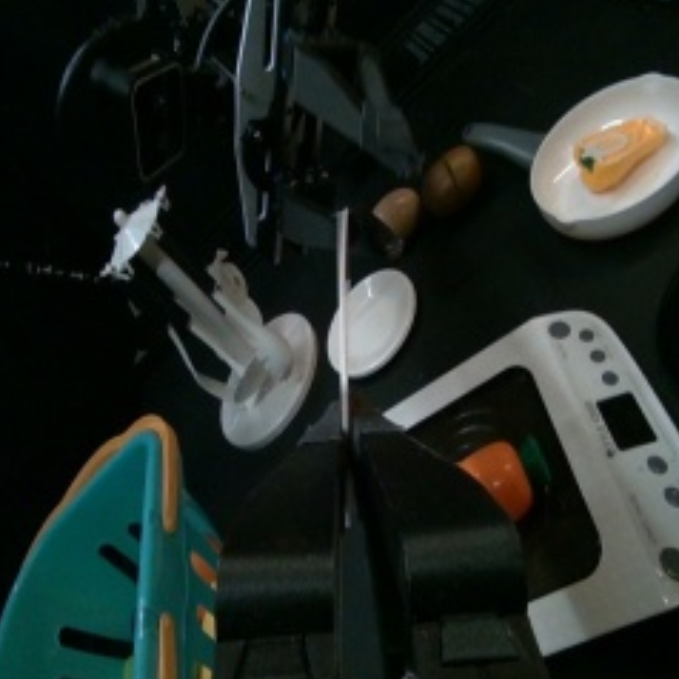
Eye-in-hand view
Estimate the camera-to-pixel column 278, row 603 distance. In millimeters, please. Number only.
69
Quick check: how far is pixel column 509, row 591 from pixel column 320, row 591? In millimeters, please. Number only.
30
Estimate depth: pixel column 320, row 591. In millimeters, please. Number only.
69
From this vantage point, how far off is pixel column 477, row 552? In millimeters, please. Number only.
71
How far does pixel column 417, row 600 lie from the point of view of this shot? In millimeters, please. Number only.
70
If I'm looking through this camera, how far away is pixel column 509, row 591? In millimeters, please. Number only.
70
